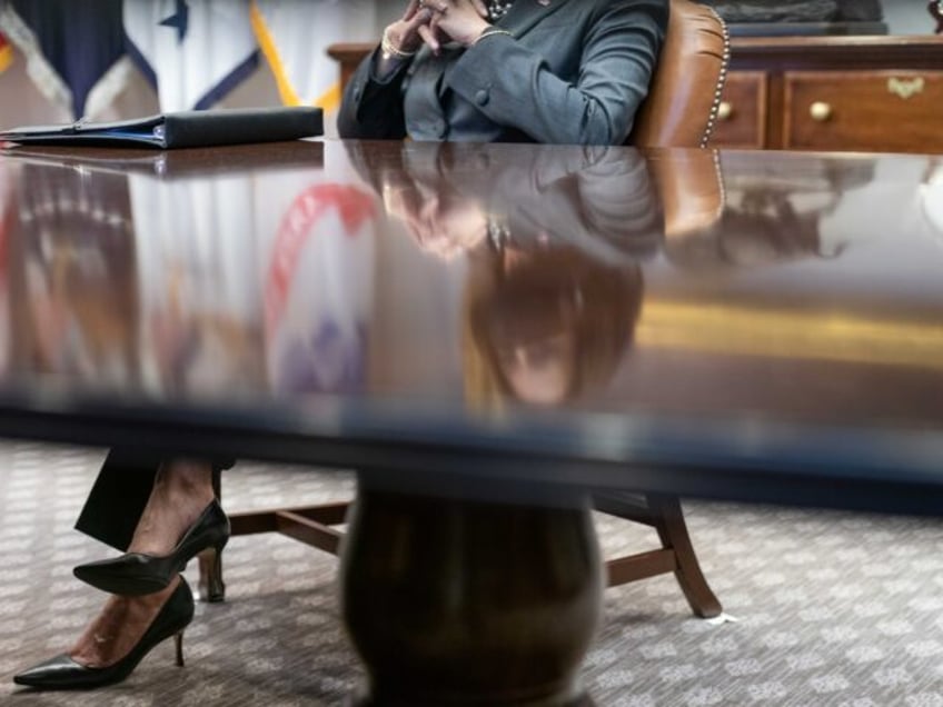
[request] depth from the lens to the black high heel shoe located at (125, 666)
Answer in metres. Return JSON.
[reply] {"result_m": 2.64}
